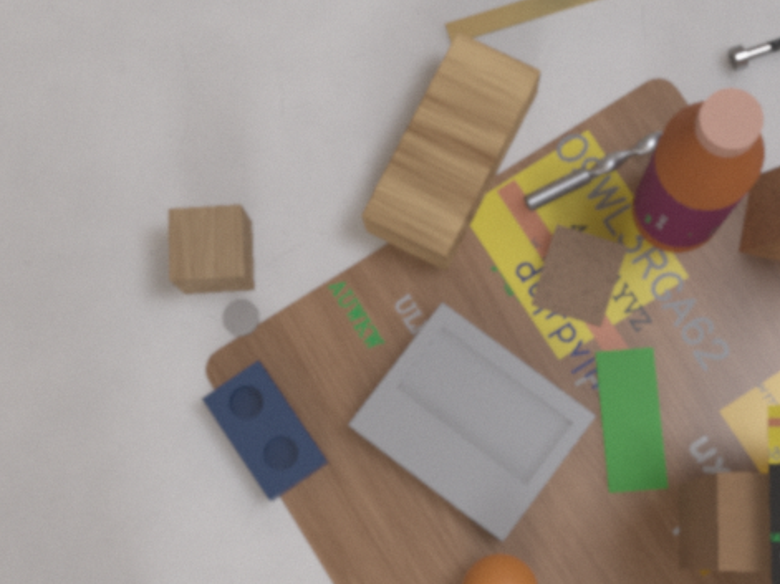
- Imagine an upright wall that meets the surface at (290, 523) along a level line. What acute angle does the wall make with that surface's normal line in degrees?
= 2
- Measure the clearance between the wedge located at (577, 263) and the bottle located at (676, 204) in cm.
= 1.4
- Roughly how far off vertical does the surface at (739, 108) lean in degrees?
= 90
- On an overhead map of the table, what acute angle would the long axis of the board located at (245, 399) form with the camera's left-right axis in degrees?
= 56
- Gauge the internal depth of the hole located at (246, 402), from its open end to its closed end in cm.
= 0.9
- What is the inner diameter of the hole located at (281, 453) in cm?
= 2.0
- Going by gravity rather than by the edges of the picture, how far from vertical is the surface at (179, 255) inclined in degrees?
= 90
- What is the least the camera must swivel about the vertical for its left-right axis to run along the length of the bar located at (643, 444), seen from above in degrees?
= 86
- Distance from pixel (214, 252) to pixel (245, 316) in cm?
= 5.1
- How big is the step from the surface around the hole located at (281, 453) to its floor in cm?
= 0.7
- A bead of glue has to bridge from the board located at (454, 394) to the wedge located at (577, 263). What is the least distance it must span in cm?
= 3.2
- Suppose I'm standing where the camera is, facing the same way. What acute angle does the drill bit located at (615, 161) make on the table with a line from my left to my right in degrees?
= 26
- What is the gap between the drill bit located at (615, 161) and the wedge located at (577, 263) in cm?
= 1.5
